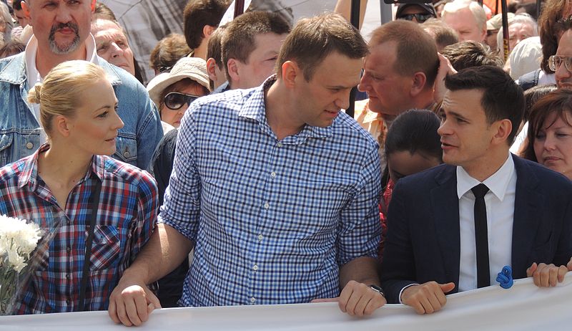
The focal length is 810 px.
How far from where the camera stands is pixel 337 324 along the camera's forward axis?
305 cm

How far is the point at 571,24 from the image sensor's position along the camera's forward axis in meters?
4.79

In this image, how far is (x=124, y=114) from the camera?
3975 mm

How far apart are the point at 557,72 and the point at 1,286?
132 inches

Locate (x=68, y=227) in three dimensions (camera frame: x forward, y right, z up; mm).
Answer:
(3170, -852, -243)

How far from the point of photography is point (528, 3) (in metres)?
10.5

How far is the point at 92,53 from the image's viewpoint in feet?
13.7

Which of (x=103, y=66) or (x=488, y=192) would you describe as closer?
(x=488, y=192)

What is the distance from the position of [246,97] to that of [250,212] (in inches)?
20.1

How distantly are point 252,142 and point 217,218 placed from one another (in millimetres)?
341

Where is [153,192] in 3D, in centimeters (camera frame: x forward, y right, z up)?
(330, -54, -11)

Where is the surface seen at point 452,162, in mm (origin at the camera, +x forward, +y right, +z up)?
(3186, 658, 10)

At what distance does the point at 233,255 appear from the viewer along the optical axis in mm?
3238

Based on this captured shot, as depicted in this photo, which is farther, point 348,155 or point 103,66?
point 103,66

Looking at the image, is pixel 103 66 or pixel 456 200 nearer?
pixel 456 200

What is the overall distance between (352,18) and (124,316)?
2.27m

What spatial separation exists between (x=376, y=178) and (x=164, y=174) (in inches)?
42.5

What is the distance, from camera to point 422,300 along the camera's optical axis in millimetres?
3023

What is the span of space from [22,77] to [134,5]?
3604mm

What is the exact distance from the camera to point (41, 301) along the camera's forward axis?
3197mm

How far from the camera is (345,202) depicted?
10.8 ft
